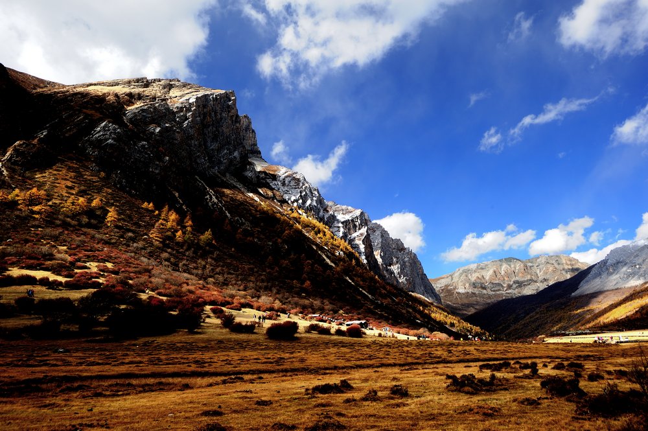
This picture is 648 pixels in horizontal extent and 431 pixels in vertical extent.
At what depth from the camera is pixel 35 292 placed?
3086 cm

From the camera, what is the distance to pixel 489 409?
48.2ft

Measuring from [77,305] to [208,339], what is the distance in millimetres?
12687

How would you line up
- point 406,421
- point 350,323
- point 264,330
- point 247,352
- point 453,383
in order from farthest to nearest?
point 350,323
point 264,330
point 247,352
point 453,383
point 406,421

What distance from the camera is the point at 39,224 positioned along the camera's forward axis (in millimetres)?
48812

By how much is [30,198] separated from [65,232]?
9.64m

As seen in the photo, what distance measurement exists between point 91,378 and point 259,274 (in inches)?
2117

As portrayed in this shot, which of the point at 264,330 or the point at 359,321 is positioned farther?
the point at 359,321

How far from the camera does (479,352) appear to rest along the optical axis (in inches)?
1576

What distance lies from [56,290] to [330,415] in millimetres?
34117

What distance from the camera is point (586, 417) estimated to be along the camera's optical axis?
13.2 metres

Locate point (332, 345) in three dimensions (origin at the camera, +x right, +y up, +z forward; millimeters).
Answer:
(1052, -15587, 38000)

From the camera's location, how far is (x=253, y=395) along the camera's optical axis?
1750cm

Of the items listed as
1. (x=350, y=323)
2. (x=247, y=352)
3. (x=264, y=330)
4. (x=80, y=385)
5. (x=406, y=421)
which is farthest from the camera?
(x=350, y=323)

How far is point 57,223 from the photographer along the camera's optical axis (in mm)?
51062

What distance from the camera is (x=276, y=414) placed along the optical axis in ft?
46.5

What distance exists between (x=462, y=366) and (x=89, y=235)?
190 ft

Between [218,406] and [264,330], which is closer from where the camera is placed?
[218,406]

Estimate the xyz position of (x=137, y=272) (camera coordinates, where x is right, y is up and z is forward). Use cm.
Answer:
(-2699, -826, 4578)

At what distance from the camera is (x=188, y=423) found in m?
12.5

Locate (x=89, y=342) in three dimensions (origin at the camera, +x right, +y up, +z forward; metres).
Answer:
(-18.85, -10.22, 25.42)

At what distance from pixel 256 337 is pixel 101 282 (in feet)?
67.1

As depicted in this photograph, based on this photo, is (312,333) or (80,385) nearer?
(80,385)
